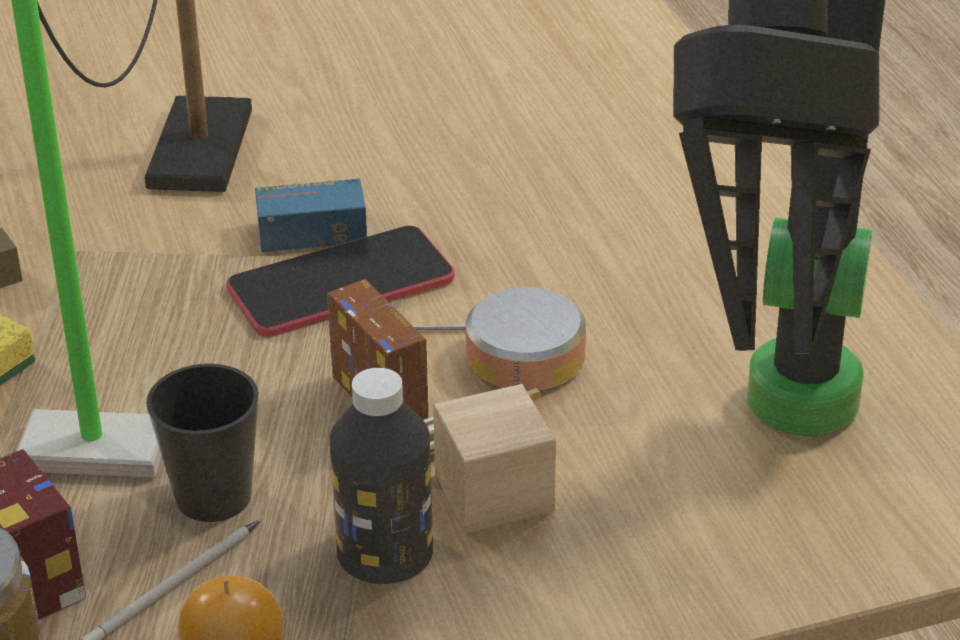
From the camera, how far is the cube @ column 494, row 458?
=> 1.31 m
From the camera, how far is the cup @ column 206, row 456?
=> 1.30 m
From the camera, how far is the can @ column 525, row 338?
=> 1.44 m
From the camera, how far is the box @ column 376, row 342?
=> 1.38 m
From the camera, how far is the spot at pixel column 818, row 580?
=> 1.30 m
